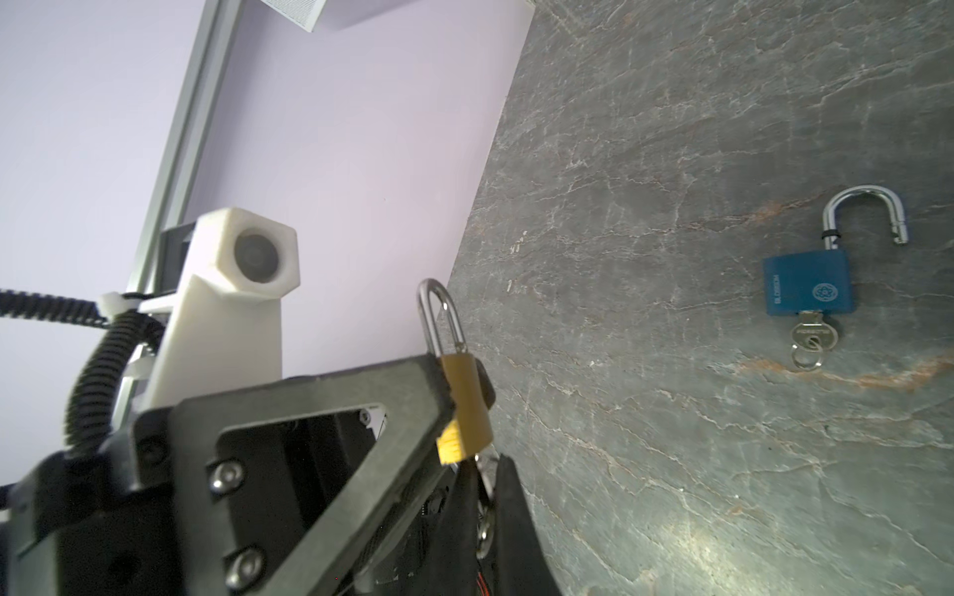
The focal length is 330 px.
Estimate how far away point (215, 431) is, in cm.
9.0
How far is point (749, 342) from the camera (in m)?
0.228
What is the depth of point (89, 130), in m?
0.377
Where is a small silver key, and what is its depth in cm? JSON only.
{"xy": [813, 334], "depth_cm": 19.9}
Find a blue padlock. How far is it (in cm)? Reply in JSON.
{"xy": [806, 278], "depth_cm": 20.1}
